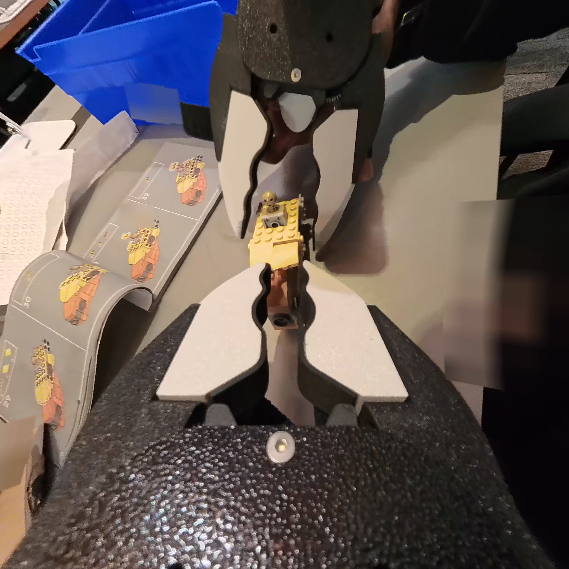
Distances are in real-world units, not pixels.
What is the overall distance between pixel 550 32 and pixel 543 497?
35.7cm

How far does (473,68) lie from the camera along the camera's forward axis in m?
0.233

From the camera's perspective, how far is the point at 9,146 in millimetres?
423

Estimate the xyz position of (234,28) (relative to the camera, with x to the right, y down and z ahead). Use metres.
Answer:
(-0.028, -0.142, 0.132)

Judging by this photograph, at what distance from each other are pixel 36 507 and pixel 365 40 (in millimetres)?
359

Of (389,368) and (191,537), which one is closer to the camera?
(191,537)

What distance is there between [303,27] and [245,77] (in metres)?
0.039

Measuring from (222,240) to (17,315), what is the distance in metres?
0.197

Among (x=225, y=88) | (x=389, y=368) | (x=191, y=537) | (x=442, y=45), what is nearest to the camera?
(x=191, y=537)

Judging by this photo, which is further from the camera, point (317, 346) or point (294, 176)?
point (294, 176)

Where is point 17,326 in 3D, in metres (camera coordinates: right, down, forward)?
(-0.245, 0.039, 0.219)

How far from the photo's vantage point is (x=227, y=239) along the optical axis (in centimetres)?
23.3

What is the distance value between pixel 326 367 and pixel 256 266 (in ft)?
0.213

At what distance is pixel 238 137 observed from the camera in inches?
6.06

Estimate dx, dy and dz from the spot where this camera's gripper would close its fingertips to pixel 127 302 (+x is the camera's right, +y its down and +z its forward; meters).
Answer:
(-0.152, 0.028, 0.090)

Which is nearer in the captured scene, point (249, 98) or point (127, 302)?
point (249, 98)

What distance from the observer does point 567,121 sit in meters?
0.287

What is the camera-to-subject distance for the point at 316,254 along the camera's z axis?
7.98 inches

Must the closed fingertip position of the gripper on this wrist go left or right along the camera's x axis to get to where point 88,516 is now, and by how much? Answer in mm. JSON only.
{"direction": "left", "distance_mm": 32}

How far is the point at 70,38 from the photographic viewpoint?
0.812 ft

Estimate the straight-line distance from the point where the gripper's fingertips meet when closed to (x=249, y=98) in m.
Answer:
0.104

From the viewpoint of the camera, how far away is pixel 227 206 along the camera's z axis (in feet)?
0.583

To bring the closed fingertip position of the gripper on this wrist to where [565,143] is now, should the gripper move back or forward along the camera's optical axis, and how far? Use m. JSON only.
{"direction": "forward", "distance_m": 0.146}

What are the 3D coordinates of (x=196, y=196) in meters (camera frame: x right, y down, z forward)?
(-0.097, -0.097, 0.262)

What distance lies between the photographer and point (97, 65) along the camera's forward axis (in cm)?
27.1

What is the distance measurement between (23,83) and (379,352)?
8.079 ft

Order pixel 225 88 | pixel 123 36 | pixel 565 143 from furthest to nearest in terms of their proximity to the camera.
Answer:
pixel 565 143 > pixel 123 36 > pixel 225 88
